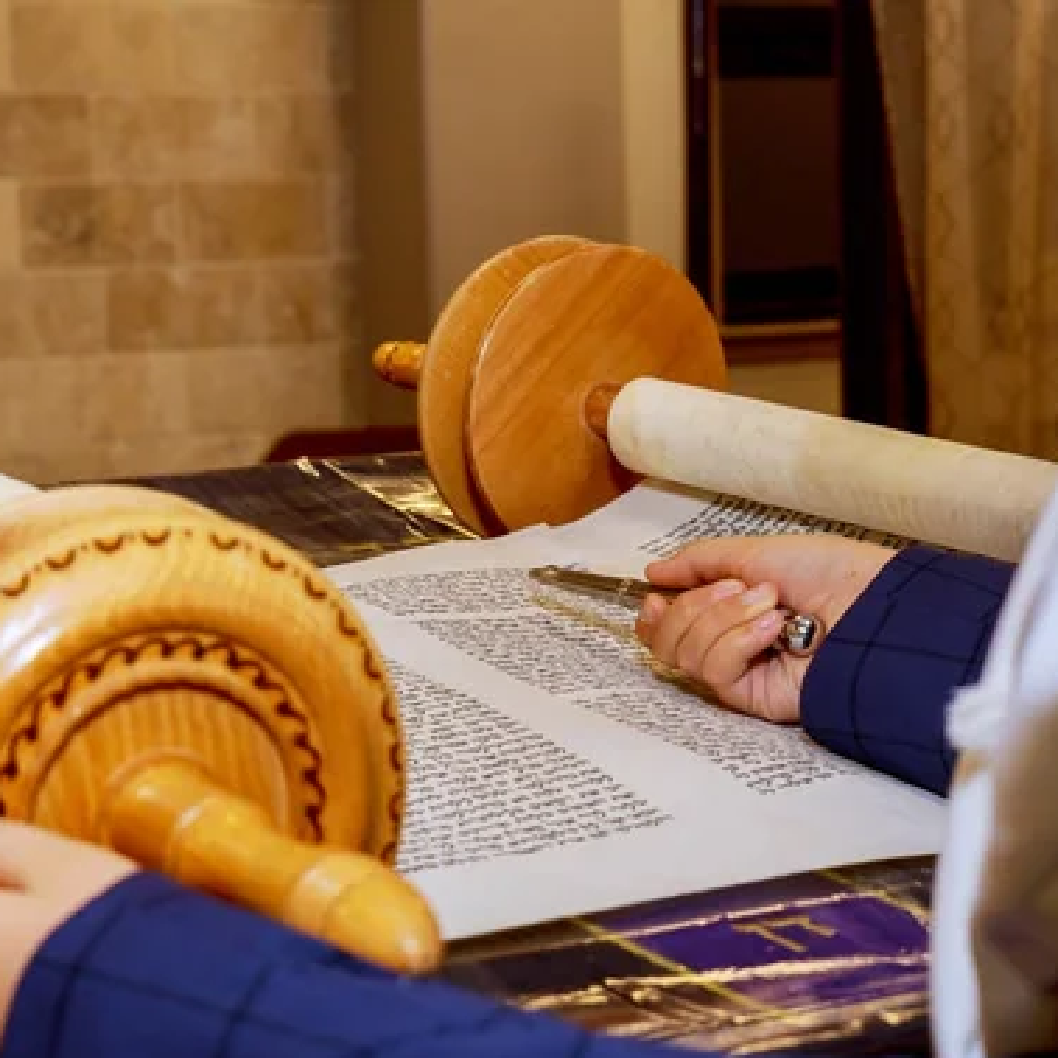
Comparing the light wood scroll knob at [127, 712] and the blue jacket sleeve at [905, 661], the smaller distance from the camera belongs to the light wood scroll knob.
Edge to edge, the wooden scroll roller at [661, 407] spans 0.15 meters.
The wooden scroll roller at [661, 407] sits 2.02 meters from the camera.
